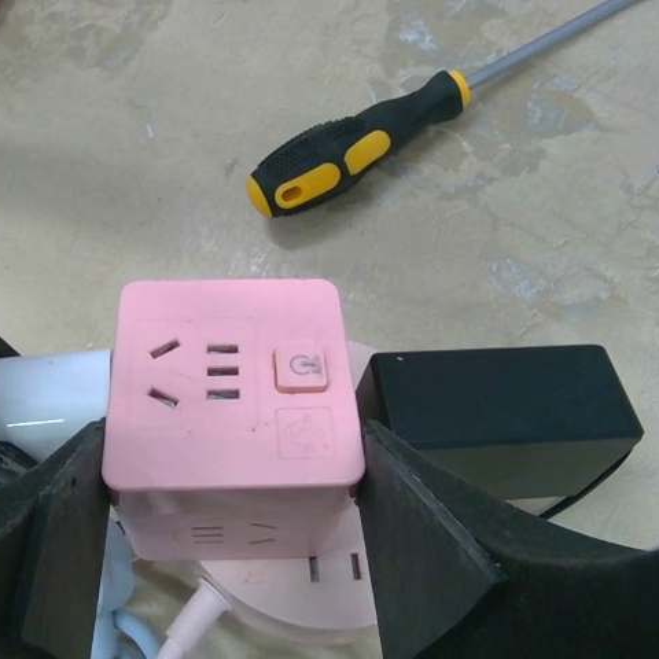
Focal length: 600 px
the pink socket cube measured width - 0.058 m
the yellow-and-black screwdriver depth value - 0.244 m
more remote of the black adapter and the pink socket cube - The black adapter
